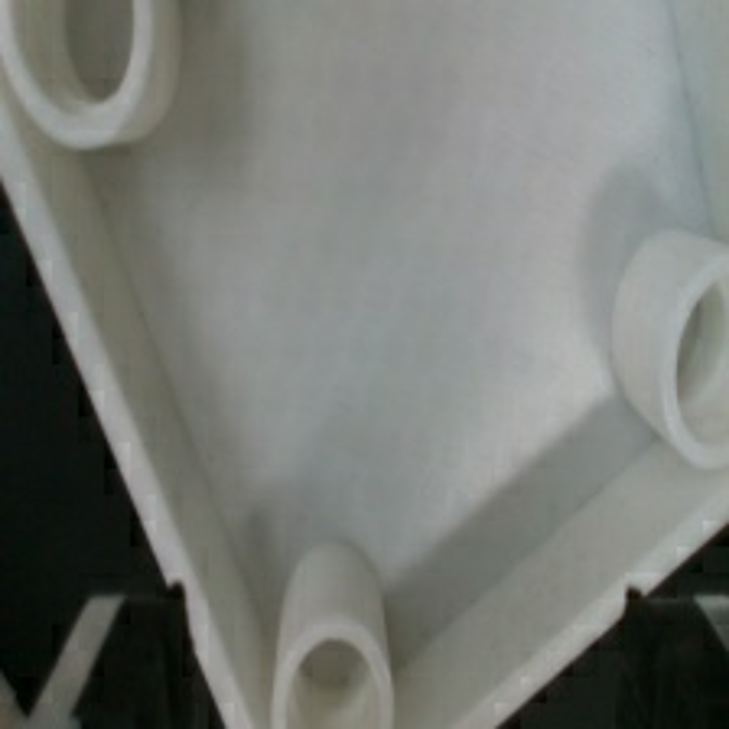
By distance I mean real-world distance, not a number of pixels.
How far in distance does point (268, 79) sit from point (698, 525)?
134 mm

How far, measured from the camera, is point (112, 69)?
137 mm

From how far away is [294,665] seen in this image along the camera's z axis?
142 millimetres

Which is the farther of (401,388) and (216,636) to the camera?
(401,388)

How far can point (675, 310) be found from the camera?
0.13 metres

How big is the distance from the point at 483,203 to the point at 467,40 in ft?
0.09

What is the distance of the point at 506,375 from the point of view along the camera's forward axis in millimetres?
158

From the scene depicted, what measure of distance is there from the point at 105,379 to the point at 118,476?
37 millimetres

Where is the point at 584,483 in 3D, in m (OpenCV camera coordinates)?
(0.069, 0.022, 0.166)

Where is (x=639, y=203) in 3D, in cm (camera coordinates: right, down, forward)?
(8.0, -2.6, 15.4)

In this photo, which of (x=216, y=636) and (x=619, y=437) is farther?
(x=619, y=437)

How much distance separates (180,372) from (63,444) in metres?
0.04

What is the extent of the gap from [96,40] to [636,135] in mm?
151

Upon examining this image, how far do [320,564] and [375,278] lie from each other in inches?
2.03

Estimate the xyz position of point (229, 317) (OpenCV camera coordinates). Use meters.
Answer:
(-0.041, -0.007, 0.148)

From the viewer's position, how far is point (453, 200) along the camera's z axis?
0.15m

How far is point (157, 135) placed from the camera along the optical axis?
0.458 feet

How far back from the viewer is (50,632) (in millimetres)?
158

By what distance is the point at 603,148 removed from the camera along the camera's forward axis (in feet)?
0.49

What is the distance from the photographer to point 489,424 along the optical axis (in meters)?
0.16
